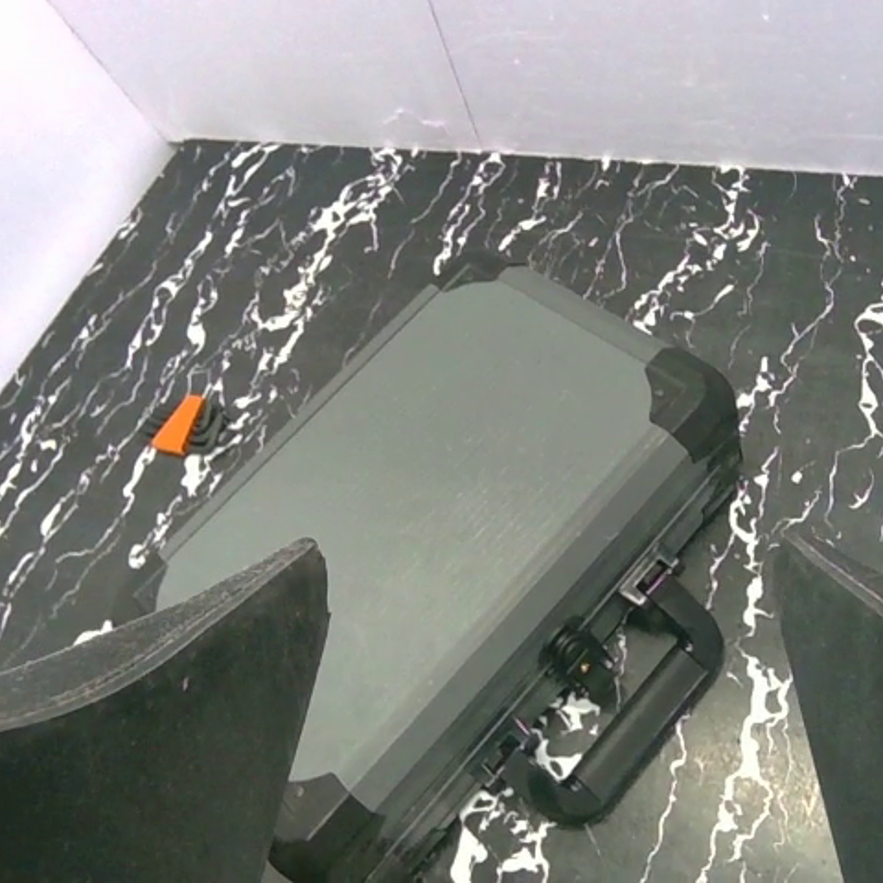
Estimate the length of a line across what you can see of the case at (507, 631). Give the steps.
Real span ≈ 27.7 cm
Opposite edges: (298, 416), (639, 767)
Span in pixels = √((639 − 298)² + (767 − 416)²) = 489 px
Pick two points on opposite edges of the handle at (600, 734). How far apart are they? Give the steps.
Real span ≈ 13.5 cm
Opposite edges: (537, 809), (706, 611)
Span in pixels = √((706 − 537)² + (809 − 611)²) = 260 px
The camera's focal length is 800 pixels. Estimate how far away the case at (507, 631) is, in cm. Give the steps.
Distance from the camera = focal length × real span ÷ span in pixels = 800 × 27.7 ÷ 489 = 45.3 cm
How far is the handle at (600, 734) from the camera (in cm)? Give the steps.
Distance from the camera = focal length × real span ÷ span in pixels = 800 × 13.5 ÷ 260 = 41.5 cm
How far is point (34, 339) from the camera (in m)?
0.74
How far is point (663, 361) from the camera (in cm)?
42.8
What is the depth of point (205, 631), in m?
0.10
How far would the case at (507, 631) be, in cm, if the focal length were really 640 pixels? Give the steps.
Distance from the camera = focal length × real span ÷ span in pixels = 640 × 27.7 ÷ 489 = 36.3 cm
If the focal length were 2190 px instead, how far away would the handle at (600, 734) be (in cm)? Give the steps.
Distance from the camera = focal length × real span ÷ span in pixels = 2190 × 13.5 ÷ 260 = 113.7 cm
